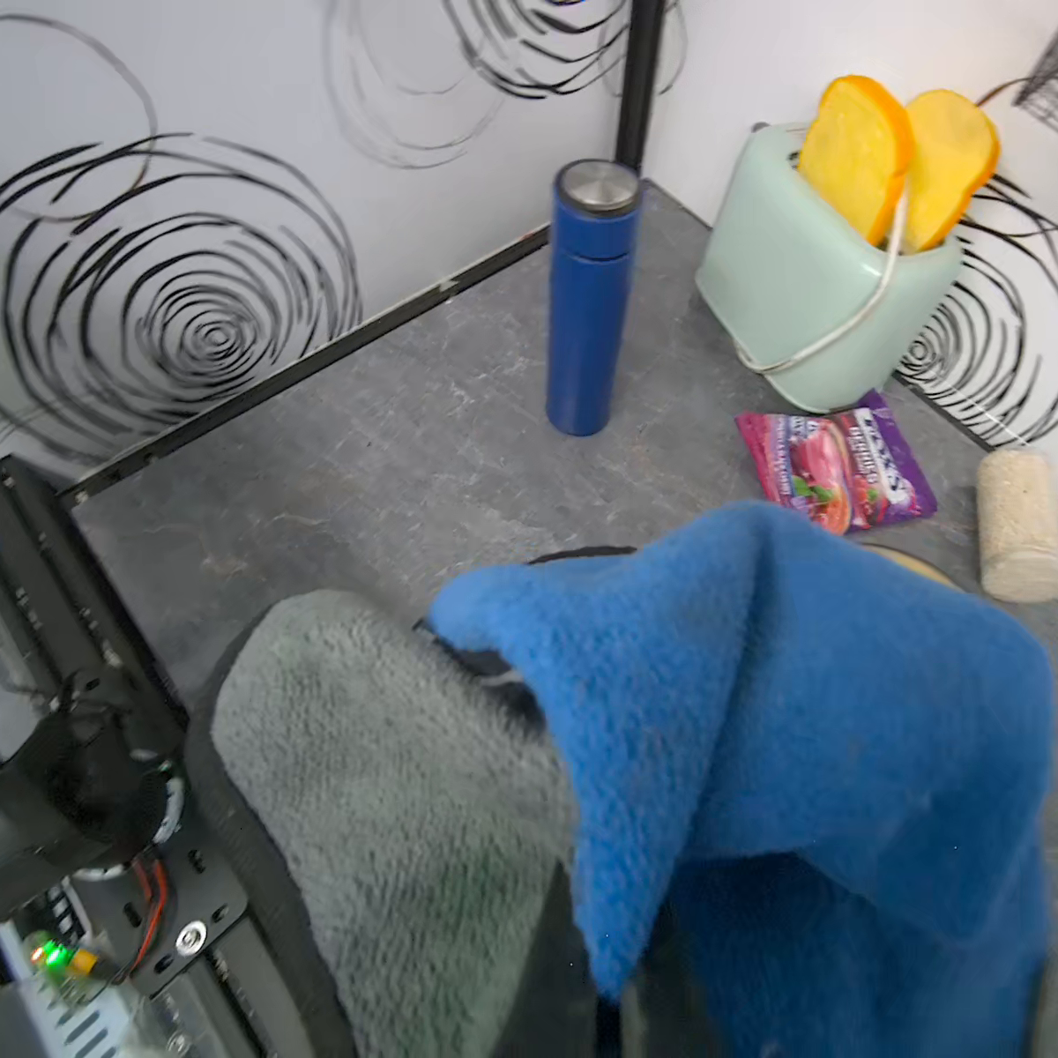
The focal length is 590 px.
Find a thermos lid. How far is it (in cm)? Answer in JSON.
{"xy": [596, 185], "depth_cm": 39.4}
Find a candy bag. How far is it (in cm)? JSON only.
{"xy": [837, 468], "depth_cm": 54.1}
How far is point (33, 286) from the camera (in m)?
0.437
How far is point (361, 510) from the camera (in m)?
0.515
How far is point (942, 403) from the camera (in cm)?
67.3
